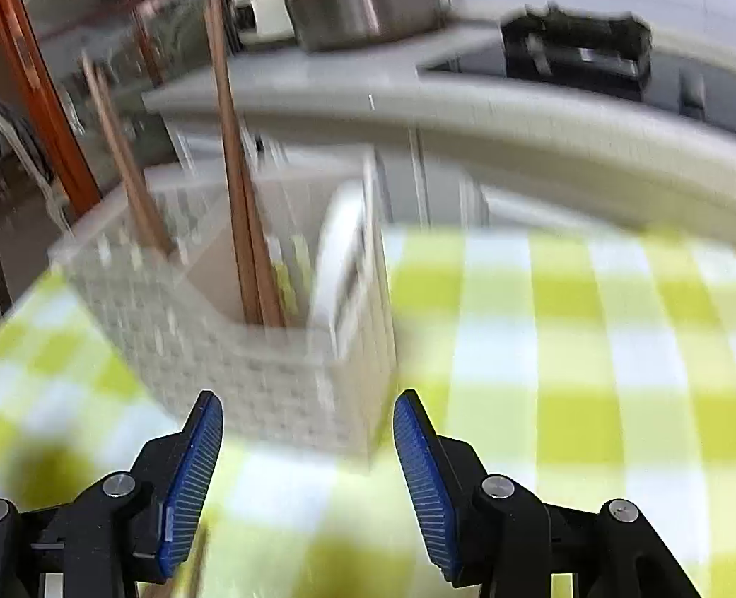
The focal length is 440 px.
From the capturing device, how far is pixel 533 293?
323mm

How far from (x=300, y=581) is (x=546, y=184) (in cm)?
43.7

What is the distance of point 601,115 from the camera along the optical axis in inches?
13.49

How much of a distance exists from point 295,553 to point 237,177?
19.6cm

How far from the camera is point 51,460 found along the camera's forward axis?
25.3 cm

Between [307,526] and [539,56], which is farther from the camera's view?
[539,56]

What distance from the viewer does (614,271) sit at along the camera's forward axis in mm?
327

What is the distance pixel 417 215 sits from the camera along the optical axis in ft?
2.022

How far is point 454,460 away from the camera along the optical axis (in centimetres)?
9.0

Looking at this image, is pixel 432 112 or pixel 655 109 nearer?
pixel 655 109

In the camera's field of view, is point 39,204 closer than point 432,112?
No

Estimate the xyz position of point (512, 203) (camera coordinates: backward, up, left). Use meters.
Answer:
(-0.495, 0.112, -0.175)

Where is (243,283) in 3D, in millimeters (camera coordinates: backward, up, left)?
(-204, 7, 60)

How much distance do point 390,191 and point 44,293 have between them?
0.497 metres

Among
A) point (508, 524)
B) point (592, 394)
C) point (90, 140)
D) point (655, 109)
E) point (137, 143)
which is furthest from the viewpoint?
point (137, 143)

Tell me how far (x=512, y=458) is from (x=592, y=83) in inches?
16.90

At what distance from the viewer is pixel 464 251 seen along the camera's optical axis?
37.3cm

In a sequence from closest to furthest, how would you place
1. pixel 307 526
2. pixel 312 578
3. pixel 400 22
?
pixel 312 578 → pixel 307 526 → pixel 400 22

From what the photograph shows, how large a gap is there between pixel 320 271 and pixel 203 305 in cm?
6.1

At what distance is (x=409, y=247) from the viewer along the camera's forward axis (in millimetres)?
390

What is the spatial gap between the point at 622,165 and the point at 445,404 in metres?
0.292

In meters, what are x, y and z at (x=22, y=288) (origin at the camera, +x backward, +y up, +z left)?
(-1.983, 0.060, 2.017)

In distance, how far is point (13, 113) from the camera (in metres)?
1.491
